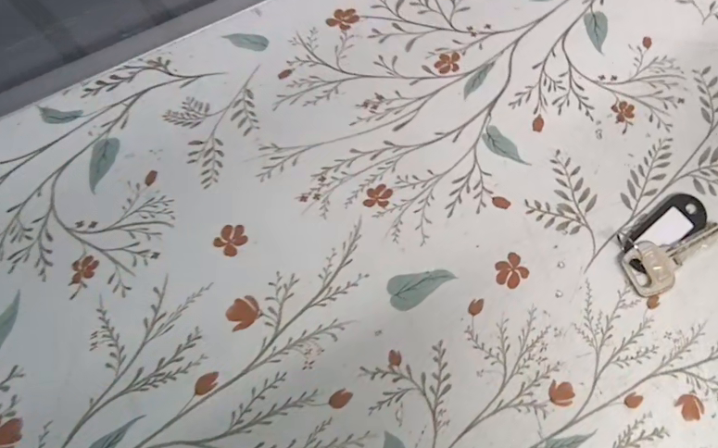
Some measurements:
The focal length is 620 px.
Q1. From the camera, how far is pixel (346, 9)?
A1. 408 mm

Q2. Depth estimate for pixel (342, 255), please.
A2. 325 mm

Q3. Camera distance of pixel (534, 380)?
A3. 266 mm

